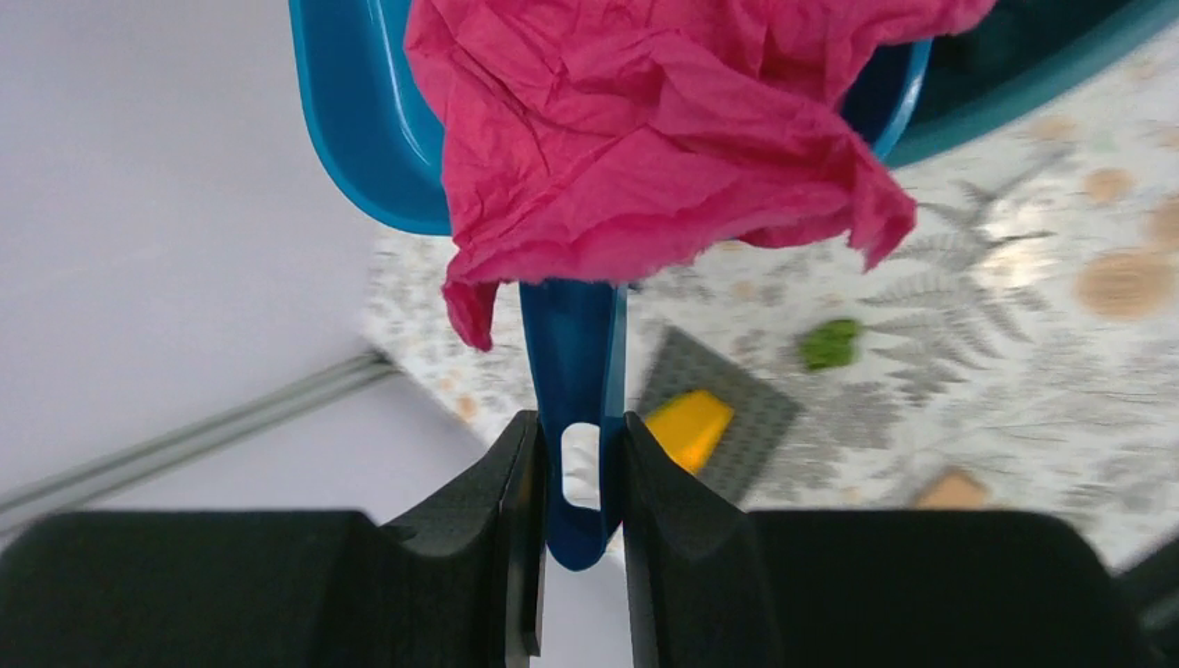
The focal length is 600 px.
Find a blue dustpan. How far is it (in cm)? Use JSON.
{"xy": [572, 355], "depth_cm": 12.5}
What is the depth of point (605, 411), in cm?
12.5
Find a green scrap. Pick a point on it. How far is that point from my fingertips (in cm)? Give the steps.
Where the fingertips would meet: pixel (583, 416), depth ≈ 14.9 cm
Green scrap: pixel (832, 343), depth ≈ 43.1 cm
Ahead = object depth − fingertip depth = 43.1 − 14.9 = 28.2 cm
Right of the fingertips ≈ 17.5 cm
Down from the fingertips ≈ -1.7 cm
Distance = √(ahead² + right² + down²) = √(28.2² + 17.5² + (-1.7)²) = 33.2 cm
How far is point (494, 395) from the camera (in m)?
0.676
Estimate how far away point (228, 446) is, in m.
0.655
